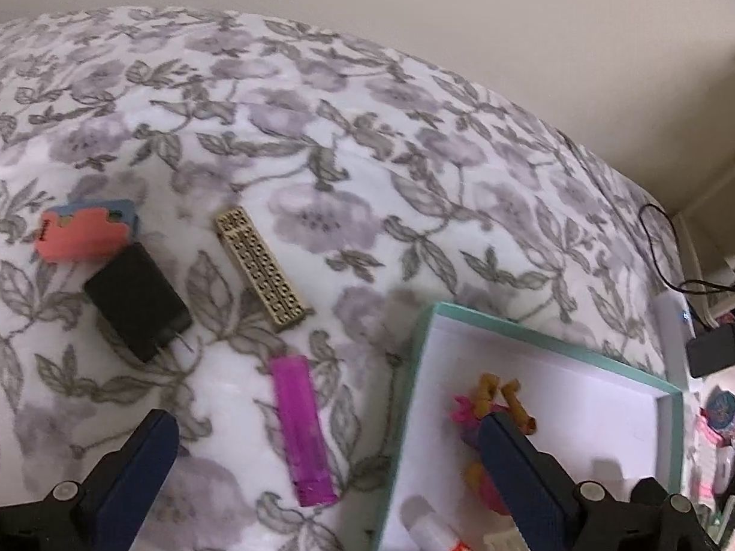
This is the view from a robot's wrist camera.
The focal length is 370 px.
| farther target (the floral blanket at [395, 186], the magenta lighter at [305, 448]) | The floral blanket. |
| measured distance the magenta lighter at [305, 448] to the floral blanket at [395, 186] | 20 cm. |
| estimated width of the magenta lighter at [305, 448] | 2 cm. |
